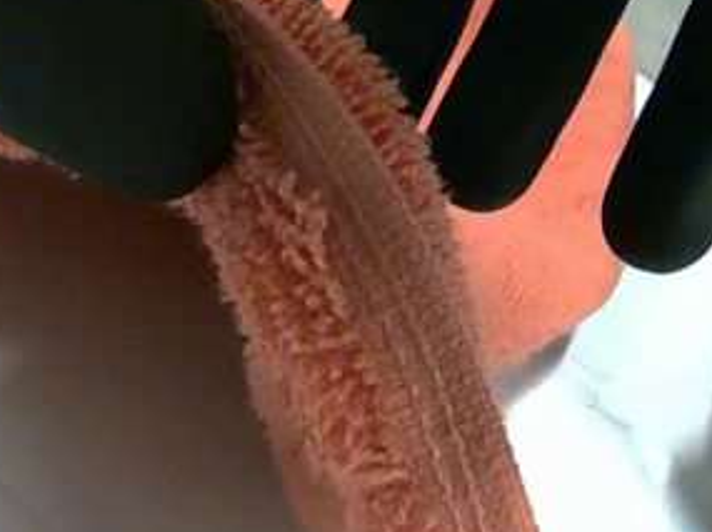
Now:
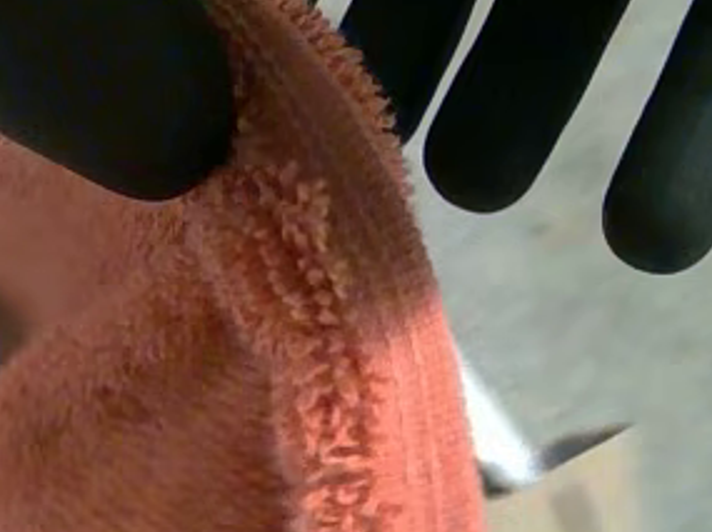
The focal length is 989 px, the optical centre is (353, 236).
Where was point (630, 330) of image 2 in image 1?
out of view
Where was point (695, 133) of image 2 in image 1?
moved
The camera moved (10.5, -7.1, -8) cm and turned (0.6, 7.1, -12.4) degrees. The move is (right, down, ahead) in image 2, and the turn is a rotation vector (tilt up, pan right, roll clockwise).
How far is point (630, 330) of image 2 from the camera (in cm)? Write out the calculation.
Same point in image 1: out of view, so can't triangulate
Depth by eye ≈ 67.7 cm
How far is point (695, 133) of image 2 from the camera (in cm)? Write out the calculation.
Same point in image 1: it moved, so can't triangulate
Depth by eye ≈ 11.8 cm
